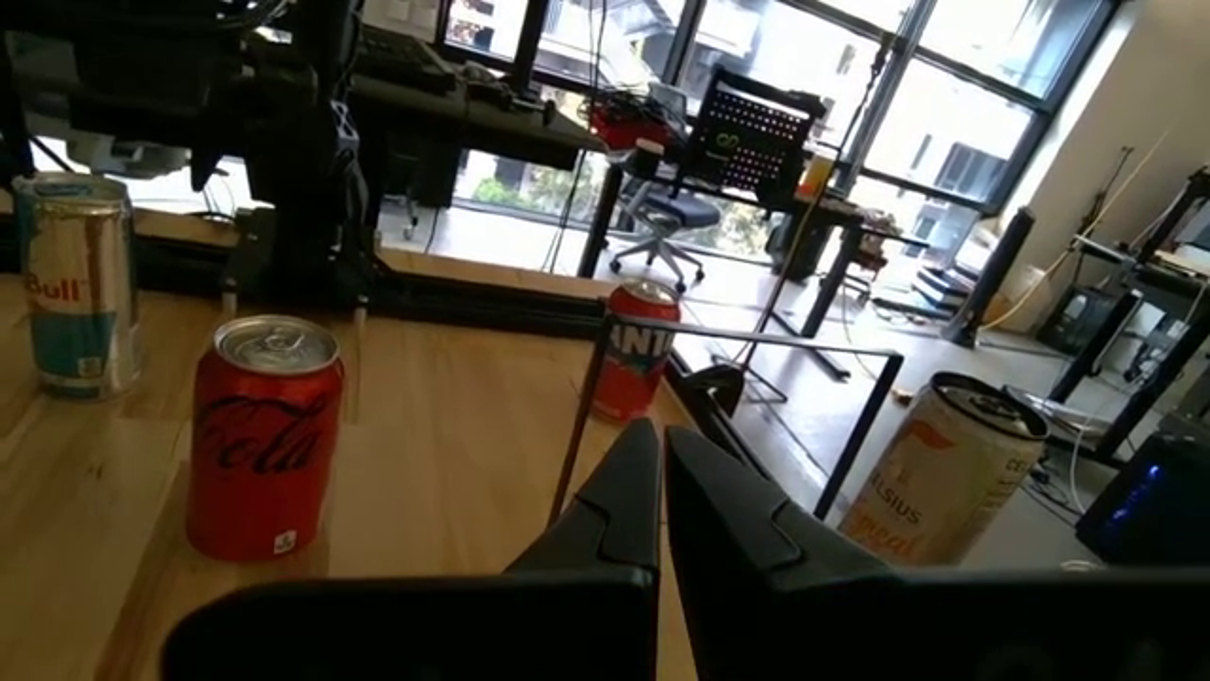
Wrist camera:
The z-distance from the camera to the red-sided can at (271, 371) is 0.280 meters.
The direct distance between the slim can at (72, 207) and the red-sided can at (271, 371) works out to 0.185 meters.
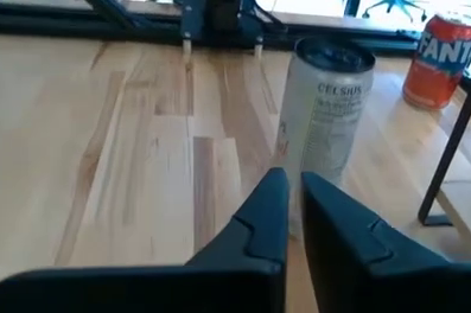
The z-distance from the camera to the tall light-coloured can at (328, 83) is 0.230 meters.
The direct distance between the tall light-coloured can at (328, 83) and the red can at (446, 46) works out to 0.307 meters.
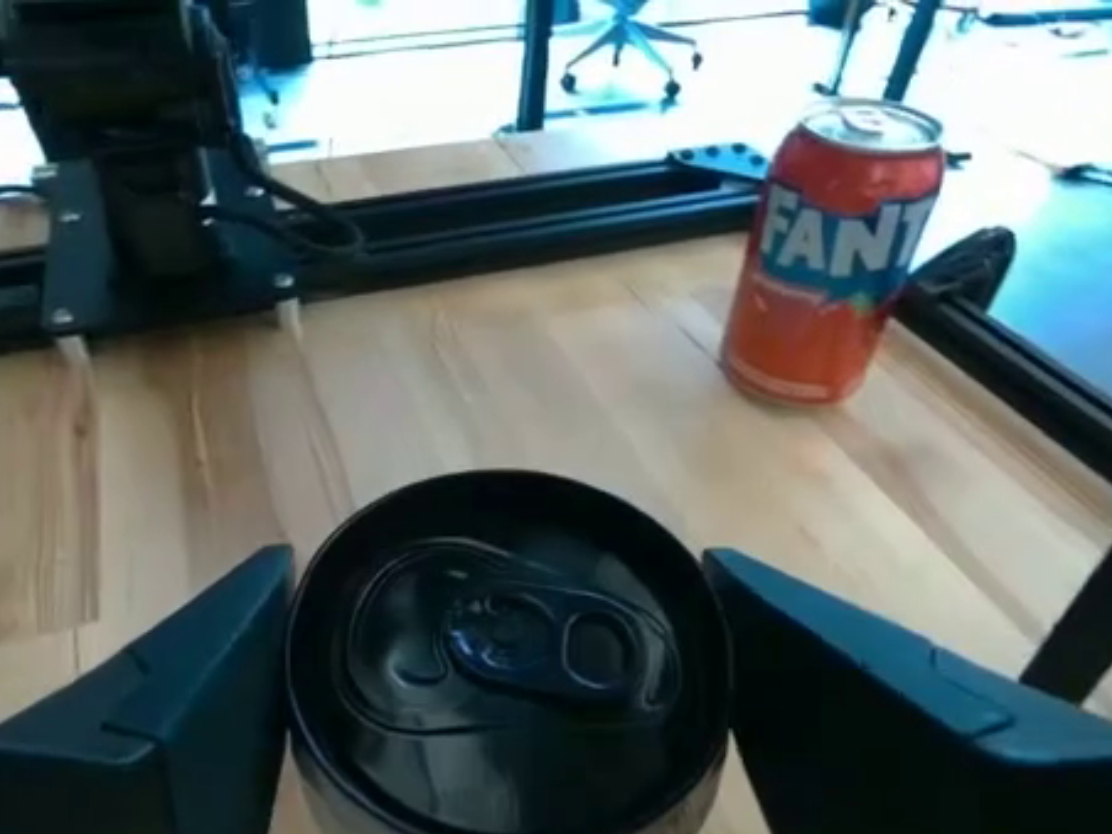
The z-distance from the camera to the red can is 0.296 meters.
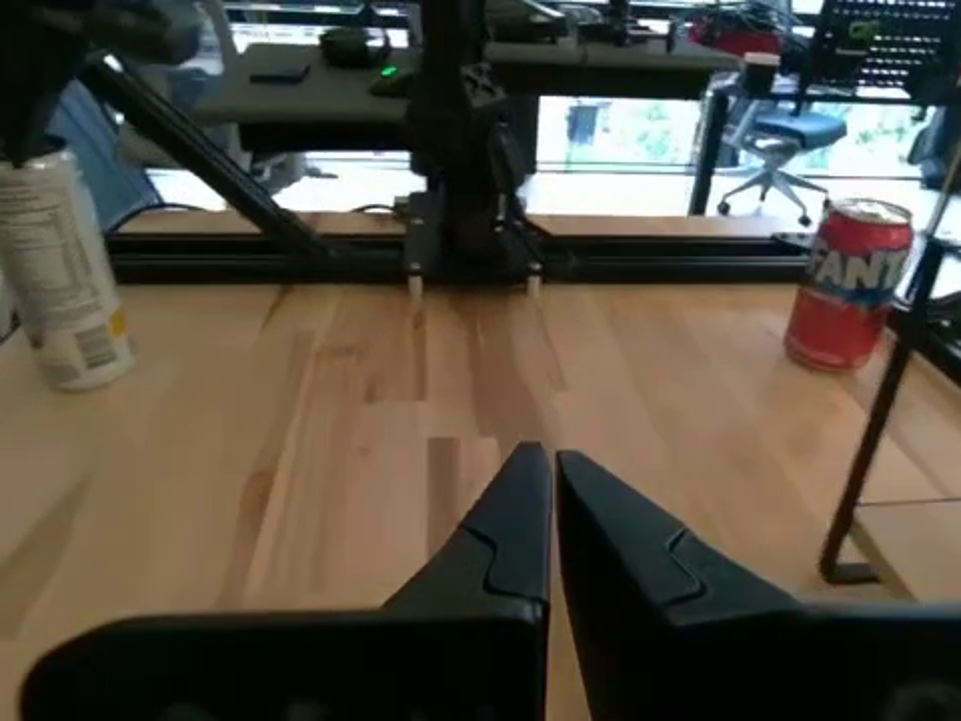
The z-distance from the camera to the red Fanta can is 0.449 meters.
